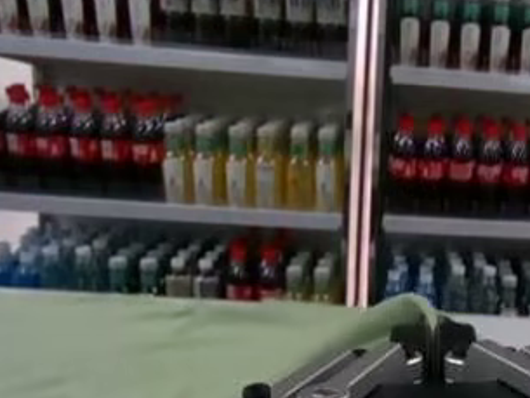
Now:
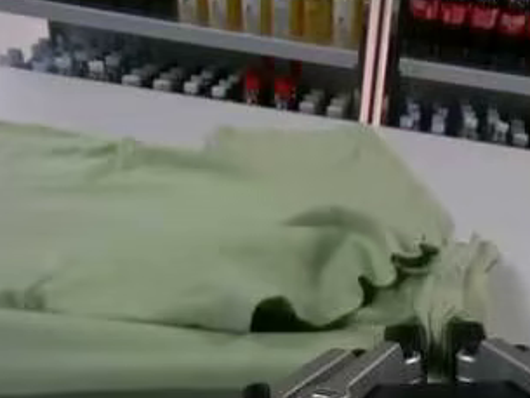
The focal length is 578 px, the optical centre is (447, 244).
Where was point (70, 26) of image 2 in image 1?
[59, 215]
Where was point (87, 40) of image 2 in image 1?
[76, 225]
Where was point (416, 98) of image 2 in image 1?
[402, 250]
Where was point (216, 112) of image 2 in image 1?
[200, 314]
